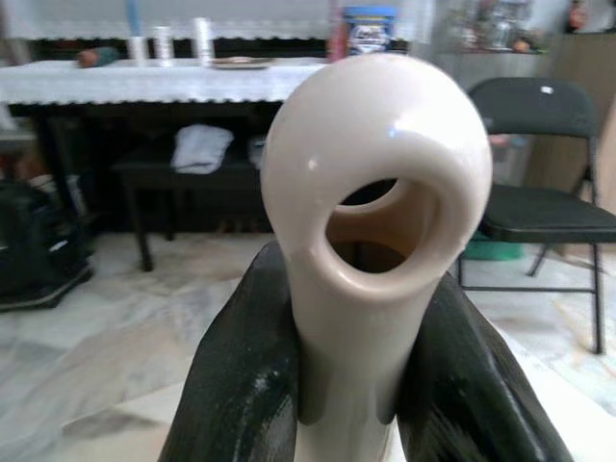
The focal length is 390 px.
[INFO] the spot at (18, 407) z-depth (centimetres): 96.2
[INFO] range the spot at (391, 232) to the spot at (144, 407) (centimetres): 108.5
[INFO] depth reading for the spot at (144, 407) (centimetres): 96.1
